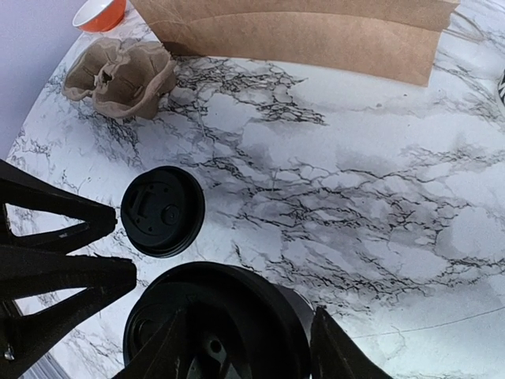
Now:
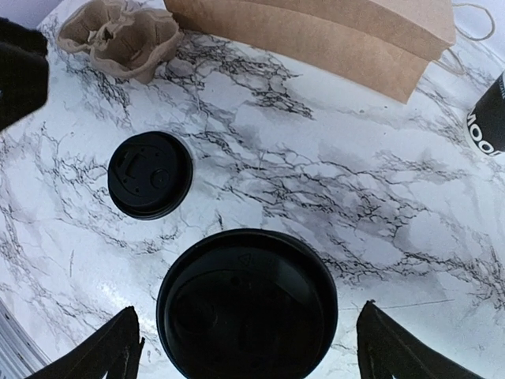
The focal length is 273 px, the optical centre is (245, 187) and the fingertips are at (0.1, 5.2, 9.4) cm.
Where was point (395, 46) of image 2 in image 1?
[398, 24]
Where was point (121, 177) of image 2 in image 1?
[133, 217]
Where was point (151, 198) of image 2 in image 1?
[164, 236]
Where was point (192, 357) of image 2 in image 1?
out of view
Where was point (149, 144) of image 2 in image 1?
[156, 180]
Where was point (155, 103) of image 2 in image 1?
[162, 136]
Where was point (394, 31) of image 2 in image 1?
[390, 6]
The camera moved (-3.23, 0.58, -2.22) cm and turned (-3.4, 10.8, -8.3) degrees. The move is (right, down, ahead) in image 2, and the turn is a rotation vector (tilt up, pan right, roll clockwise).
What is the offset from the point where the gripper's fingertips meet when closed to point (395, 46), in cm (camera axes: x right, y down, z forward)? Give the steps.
Same point in image 1: (398, 24)
Lens distortion: too large to triangulate
Depth by eye ≈ 21.7 cm
Right of the camera ≈ 14.8 cm
Down from the camera ≈ -13.8 cm
From the fingertips = (right, down, depth) - fingertips = (14.8, -13.8, 21.7) - (0.1, 5.2, 9.4) = (14.7, -19.0, 12.3) cm
Between the fingers? no
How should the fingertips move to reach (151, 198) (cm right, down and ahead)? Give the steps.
Same point in image 1: (164, 236)
Lens distortion: small
Without the rotation = (164, 236) rotated by (3.4, -10.8, 8.3) degrees = (99, 206)
Parallax in x = 99 - 151 = -52 px
Pixels from centre = 99 - 245 = -146 px
Depth = (focal length · move right - pixels from centre · move ahead) / parallax = (273 · (-3.23) - (-146) · (-2.22)) / (-52) = (-881.79 - 324.12) / (-52) = -1205.91 / (-52) = 23.2 cm
Right of the camera ≈ -8.4 cm
Down from the camera ≈ 1.0 cm
From the fingertips = (right, down, depth) - fingertips = (-8.4, 1.0, 23.2) - (0.1, 5.2, 9.4) = (-8.5, -4.2, 13.8) cm
Between the fingers? no
